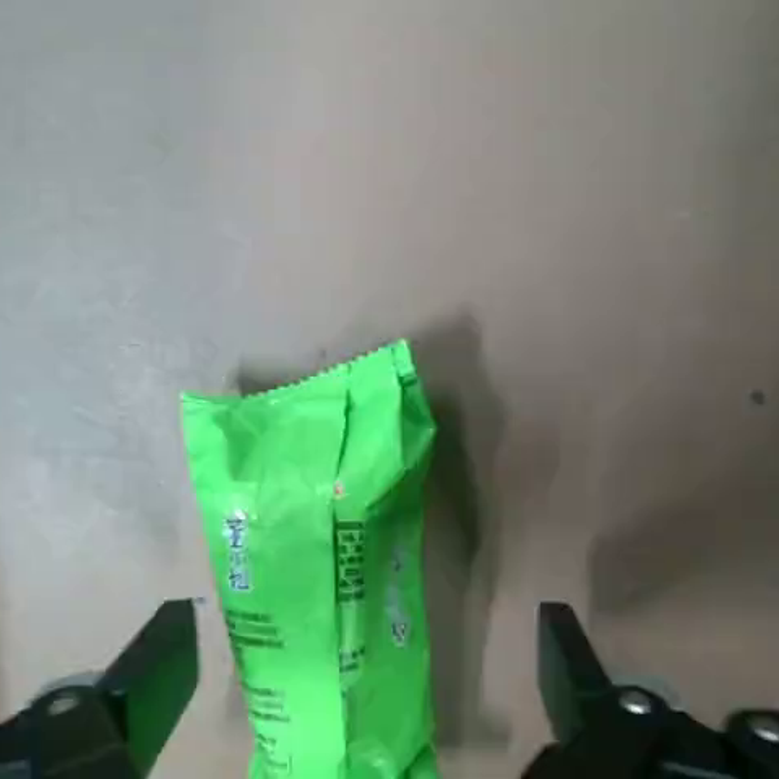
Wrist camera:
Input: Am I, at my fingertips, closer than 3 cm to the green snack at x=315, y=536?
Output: No.
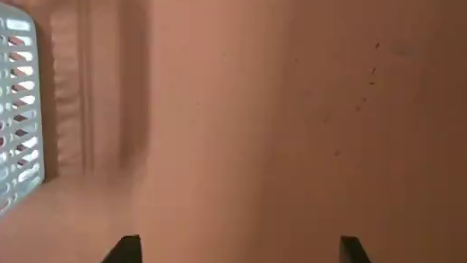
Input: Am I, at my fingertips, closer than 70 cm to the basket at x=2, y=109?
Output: Yes.
